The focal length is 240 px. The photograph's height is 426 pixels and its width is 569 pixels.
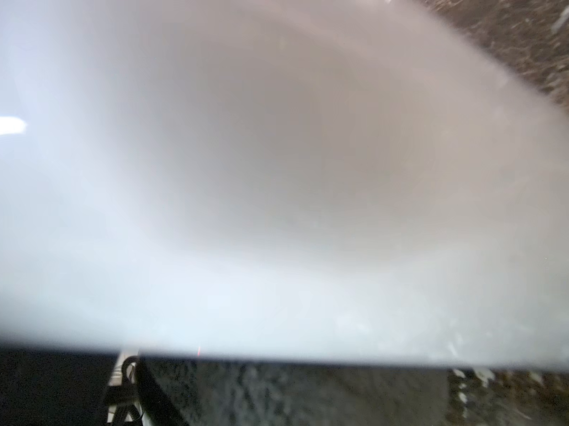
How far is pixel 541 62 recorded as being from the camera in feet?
0.460

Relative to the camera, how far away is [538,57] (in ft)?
0.464

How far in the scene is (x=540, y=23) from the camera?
14.5 centimetres

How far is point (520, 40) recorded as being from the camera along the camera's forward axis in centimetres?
15.0

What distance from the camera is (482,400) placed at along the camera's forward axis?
12.5 centimetres

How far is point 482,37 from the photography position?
6.52 inches

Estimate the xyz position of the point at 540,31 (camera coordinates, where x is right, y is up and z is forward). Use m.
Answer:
(0.148, 0.098, 0.144)

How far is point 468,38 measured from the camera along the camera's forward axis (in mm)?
171

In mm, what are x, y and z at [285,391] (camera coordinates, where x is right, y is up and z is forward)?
(0, -51, 74)

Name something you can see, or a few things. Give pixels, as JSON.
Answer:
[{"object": "grey cloth", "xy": [304, 397]}, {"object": "white thermos wall", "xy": [230, 184]}]

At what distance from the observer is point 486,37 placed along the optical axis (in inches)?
6.45
